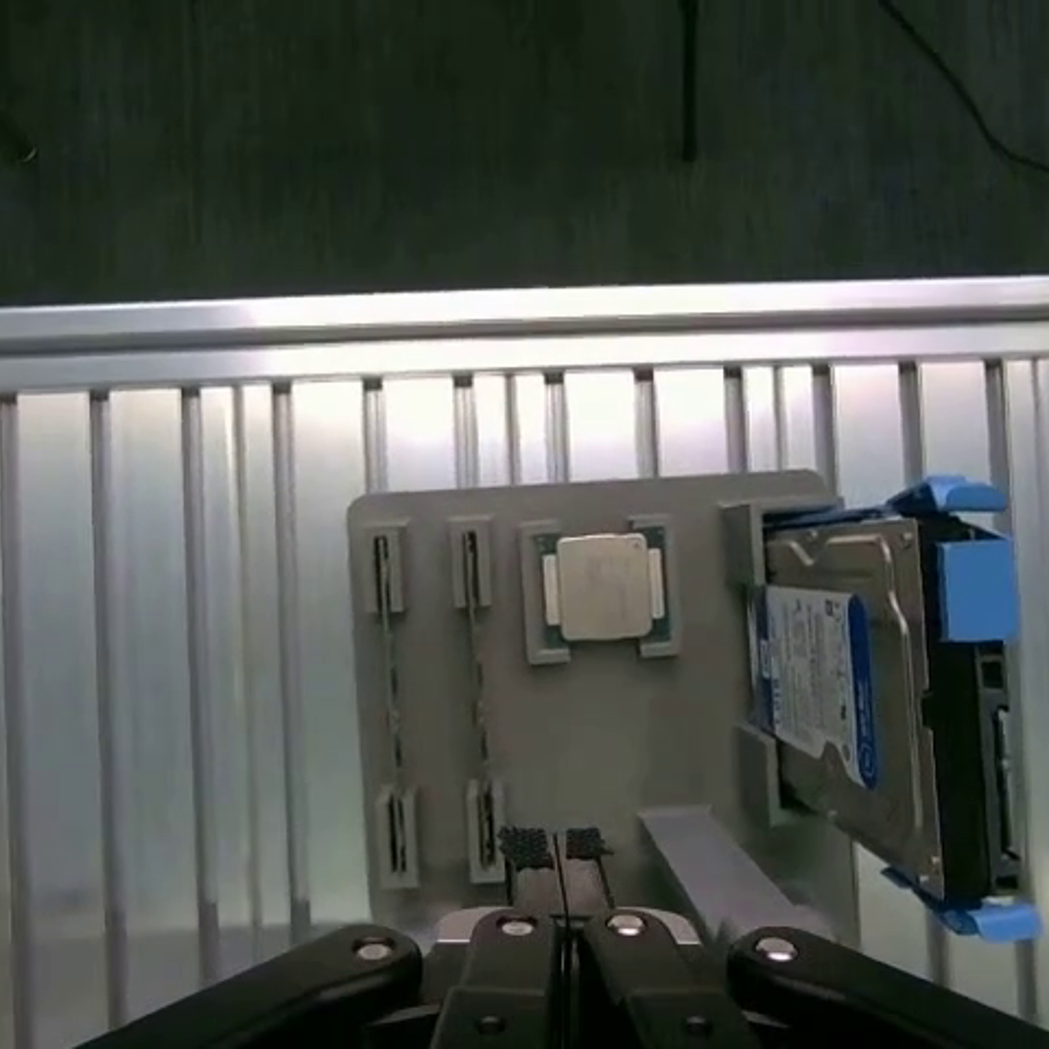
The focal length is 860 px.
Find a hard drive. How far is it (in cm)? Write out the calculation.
Position in the image: (886, 606)
Edge pixels: (883, 508), (889, 864)
Size in the image = √((889 − 883)² + (864 − 508)²) = 356 px
Physical size ≈ 10.4 cm
Distance from the camera = focal length × physical size ÷ size in the image = 860 × 10.4 ÷ 356 = 25.1 cm
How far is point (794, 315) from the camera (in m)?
0.39
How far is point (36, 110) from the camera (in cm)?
122.7
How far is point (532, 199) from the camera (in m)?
1.25
